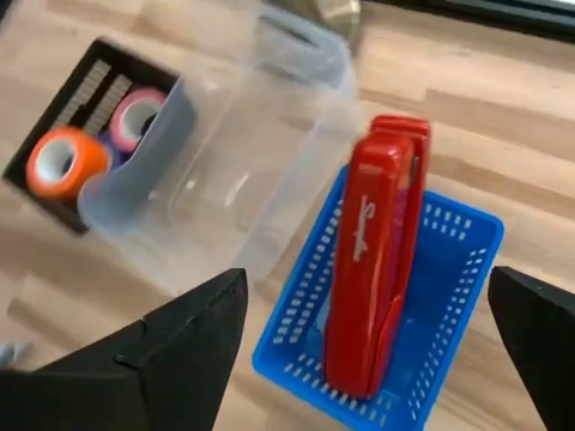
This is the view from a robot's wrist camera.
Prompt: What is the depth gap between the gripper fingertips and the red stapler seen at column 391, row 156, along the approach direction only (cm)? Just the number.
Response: 10.0

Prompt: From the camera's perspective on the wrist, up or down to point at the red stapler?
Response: up

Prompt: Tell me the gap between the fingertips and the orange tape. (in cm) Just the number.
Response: 35.7

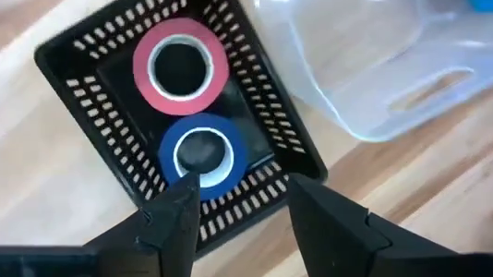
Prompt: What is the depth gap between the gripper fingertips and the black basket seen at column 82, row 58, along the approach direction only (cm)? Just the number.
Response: 9.5

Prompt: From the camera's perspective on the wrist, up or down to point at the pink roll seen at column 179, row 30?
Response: up

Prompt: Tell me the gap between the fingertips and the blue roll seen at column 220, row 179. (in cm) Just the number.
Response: 10.8

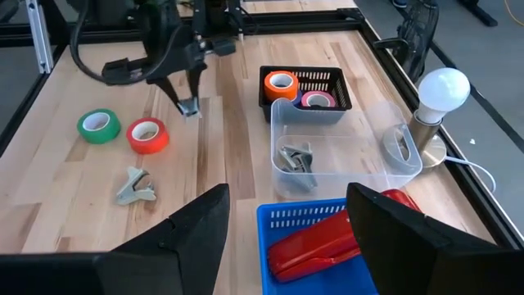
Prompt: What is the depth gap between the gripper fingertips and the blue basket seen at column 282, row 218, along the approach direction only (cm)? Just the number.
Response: 19.2

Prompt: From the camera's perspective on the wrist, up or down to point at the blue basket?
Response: down

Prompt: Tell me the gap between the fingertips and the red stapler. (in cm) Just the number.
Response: 18.9

